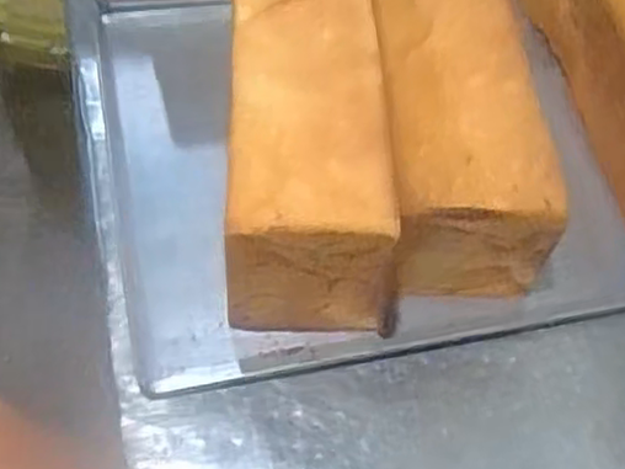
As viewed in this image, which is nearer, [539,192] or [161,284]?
[539,192]

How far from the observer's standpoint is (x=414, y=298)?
0.537 m

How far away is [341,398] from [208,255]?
12.9 centimetres

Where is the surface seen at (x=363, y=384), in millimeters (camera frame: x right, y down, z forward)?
(31, 90, 514)

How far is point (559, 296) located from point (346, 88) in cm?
19.2

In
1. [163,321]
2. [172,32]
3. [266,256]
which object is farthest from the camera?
[172,32]

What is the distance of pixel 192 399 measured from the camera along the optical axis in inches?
19.51

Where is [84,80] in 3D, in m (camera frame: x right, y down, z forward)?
(-0.176, -0.119, 0.658)

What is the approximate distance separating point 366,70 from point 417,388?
0.197 m

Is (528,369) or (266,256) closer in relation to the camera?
(266,256)

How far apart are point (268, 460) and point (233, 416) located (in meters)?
0.033

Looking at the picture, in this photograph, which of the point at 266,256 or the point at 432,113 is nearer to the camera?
the point at 266,256

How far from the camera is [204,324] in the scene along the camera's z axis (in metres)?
0.524

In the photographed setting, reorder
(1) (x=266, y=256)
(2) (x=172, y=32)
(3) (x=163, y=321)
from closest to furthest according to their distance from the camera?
(1) (x=266, y=256) < (3) (x=163, y=321) < (2) (x=172, y=32)

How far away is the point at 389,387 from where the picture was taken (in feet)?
1.692

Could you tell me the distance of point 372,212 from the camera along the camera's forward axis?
17.91 inches

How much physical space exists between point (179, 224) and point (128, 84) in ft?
0.525

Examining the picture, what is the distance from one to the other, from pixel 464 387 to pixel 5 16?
903mm

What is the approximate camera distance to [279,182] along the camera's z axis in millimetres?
467

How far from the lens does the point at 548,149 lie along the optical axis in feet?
1.690

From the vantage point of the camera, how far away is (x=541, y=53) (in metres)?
0.708

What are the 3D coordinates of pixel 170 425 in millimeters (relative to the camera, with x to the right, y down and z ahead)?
(-80, 107, 488)

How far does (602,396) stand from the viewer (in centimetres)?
52.8
